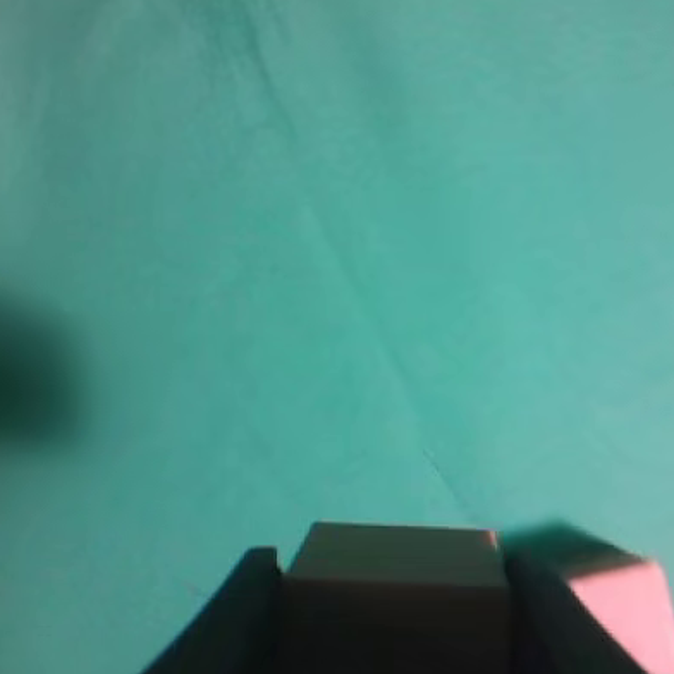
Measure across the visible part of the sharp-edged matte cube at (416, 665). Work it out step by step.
True size ≈ 2.7 cm
Edges: (279, 659), (505, 669)
Size in pixels = √((505 − 279)² + (669 − 659)²) = 226 px
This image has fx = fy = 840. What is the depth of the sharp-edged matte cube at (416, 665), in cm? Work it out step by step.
Depth = focal length × true size ÷ size in pixels = 840 × 2.7 ÷ 226 = 10.0 cm
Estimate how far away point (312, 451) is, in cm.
25.5
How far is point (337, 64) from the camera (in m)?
0.269
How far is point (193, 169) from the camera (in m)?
0.262
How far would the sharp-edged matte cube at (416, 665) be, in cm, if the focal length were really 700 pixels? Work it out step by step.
Depth = focal length × true size ÷ size in pixels = 700 × 2.7 ÷ 226 = 8.4 cm
